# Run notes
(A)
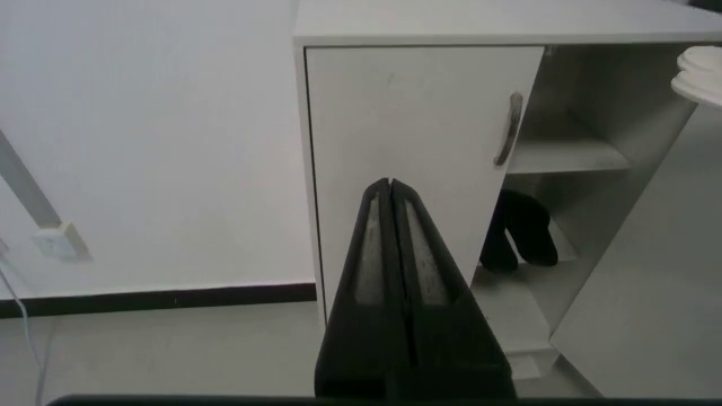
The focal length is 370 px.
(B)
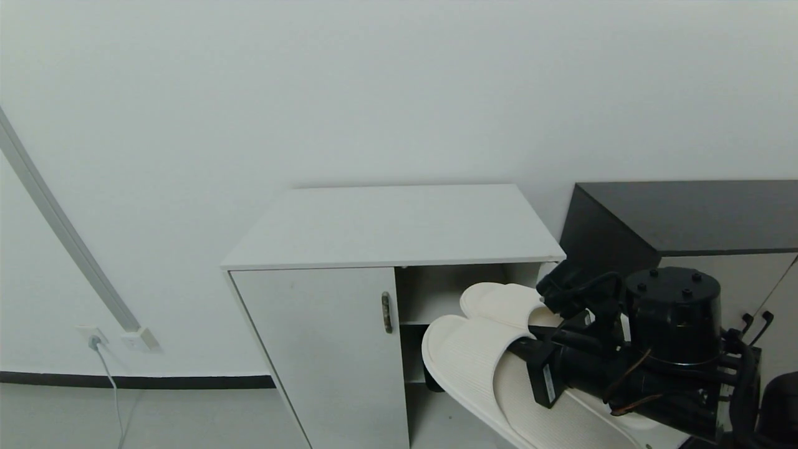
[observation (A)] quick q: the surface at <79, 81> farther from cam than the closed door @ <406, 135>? yep
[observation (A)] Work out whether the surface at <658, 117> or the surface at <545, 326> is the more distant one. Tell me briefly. It would be the surface at <545, 326>.
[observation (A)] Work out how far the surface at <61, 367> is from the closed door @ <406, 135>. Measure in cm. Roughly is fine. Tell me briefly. About 109 centimetres apart.
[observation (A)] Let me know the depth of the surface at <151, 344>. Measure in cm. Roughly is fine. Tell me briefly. Around 99 centimetres.
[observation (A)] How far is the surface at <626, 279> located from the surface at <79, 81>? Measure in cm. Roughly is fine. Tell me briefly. That's roughly 104 centimetres.
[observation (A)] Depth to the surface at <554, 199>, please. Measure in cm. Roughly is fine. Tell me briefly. Roughly 83 centimetres from the viewpoint.
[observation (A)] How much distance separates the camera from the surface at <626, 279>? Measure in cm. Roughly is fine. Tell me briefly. I'd say 64 centimetres.
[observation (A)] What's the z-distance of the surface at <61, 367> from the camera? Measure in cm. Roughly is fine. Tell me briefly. The surface at <61, 367> sits about 94 centimetres away.
